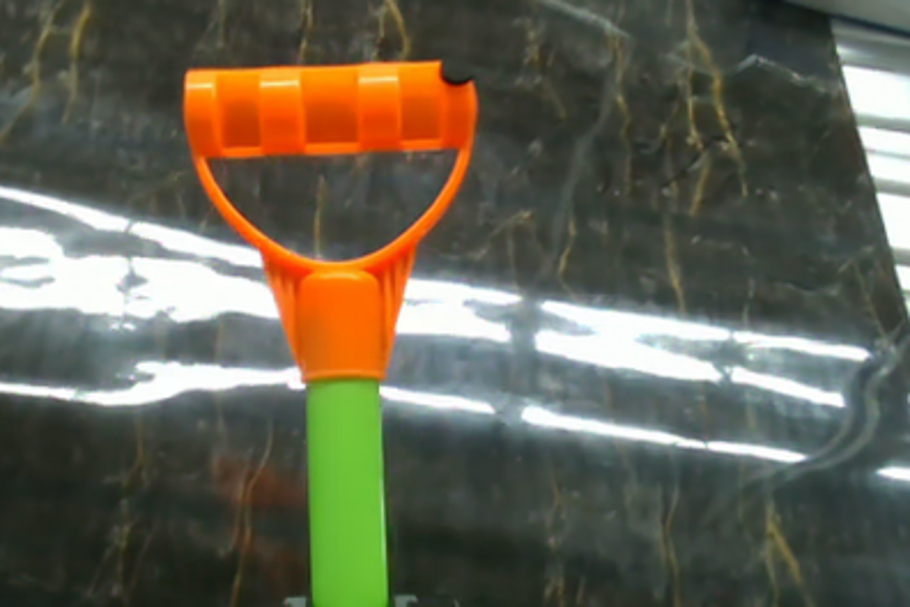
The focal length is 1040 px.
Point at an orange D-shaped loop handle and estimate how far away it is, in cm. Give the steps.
Pixel: (352, 109)
Opposite edges: (329, 68), (340, 378)
Size in pixels = √((340 - 329)² + (378 - 68)²) = 310 px
Real size ≈ 5.6 cm
Distance from the camera = focal length × real size / size in pixels = 1040 × 5.6 / 310 = 18.8 cm
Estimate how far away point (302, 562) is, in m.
0.346
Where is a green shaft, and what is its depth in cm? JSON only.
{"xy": [338, 424], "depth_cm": 17.2}
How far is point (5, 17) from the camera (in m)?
0.469
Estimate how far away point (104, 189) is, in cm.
42.1
